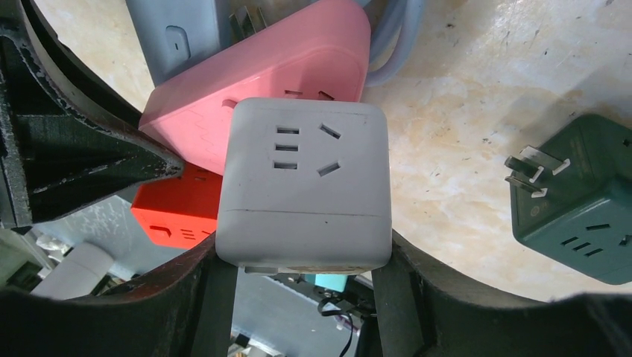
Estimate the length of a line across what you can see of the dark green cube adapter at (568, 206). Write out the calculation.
Real span ≈ 7.2 cm
Opposite edges: (568, 124), (568, 265)
Span in pixels = 265 - 124 = 141 px
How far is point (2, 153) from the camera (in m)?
0.11
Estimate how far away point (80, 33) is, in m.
0.24
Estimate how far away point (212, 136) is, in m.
0.17
